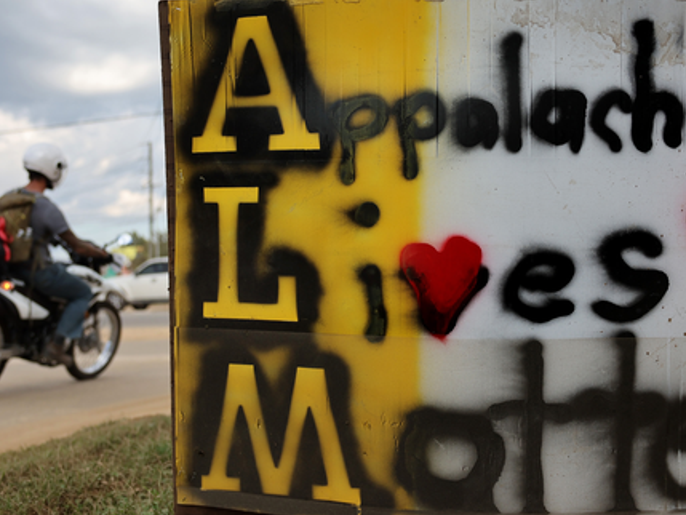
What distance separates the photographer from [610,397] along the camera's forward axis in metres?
2.77

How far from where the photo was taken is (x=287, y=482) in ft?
9.60

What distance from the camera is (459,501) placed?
2.80 meters

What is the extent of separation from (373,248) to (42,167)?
4435mm

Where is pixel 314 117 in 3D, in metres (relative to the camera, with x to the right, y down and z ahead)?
(-0.11, -0.56, 2.90)

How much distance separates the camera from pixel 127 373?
7.92 m

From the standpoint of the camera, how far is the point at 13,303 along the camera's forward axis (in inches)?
248

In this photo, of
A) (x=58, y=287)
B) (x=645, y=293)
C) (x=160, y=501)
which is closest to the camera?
(x=645, y=293)

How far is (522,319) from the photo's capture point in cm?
278

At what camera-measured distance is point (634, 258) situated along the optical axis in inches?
109

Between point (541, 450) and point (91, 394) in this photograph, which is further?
point (91, 394)

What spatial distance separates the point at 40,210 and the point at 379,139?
432cm

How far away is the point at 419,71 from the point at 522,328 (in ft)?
3.54

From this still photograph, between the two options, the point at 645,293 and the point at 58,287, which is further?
the point at 58,287

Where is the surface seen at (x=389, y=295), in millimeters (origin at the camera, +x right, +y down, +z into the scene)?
(183, 148, 2835)

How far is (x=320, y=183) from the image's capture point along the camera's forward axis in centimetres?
290

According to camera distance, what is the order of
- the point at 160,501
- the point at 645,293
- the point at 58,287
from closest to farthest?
the point at 645,293 → the point at 160,501 → the point at 58,287

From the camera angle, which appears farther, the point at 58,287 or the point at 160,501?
the point at 58,287

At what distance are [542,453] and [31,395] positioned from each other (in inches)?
205

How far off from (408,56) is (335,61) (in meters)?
0.29

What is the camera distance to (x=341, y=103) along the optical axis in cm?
287

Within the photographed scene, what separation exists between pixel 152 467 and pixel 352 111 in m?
2.23

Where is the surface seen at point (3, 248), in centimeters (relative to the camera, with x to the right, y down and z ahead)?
(-284, -7, 609)
